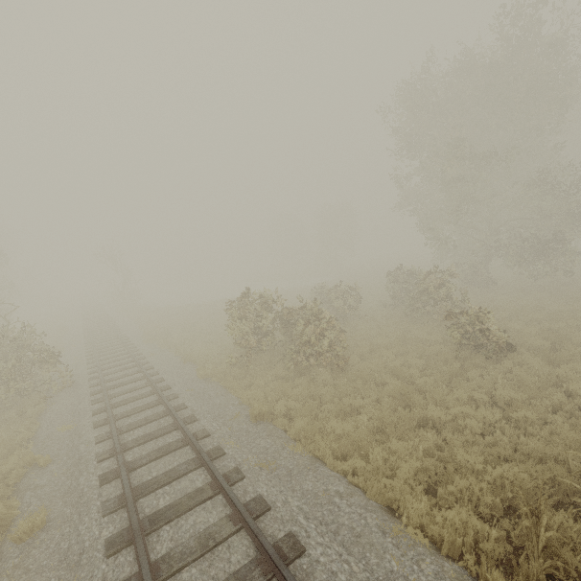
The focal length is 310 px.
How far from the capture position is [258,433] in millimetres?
8054

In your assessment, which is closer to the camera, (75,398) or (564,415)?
(564,415)

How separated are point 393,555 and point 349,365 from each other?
7975 millimetres

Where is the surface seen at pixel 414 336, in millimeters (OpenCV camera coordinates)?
(5901, 2237, 14447)

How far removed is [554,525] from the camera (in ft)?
15.1

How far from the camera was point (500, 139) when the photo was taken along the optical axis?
23.3 meters

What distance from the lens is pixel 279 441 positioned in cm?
765

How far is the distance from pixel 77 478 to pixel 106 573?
328 cm

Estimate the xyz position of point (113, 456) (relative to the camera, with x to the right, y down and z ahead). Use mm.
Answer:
(-4422, 4177, 7688)

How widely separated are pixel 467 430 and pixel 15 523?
963 centimetres

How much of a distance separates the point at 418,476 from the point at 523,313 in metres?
12.4

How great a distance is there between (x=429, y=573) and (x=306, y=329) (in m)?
8.01

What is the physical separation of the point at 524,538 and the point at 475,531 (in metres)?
0.67

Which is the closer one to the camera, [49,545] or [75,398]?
[49,545]

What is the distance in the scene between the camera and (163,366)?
14249mm

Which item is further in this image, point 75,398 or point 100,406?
point 75,398

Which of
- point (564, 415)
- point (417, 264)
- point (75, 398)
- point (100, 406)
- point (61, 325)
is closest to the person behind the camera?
point (564, 415)

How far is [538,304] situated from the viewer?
16.5 meters

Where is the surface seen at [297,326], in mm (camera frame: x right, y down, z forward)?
(314, 1574, 13178)

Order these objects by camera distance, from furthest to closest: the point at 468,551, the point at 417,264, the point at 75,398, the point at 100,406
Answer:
the point at 417,264 > the point at 75,398 > the point at 100,406 > the point at 468,551

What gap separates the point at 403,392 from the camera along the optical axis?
906cm
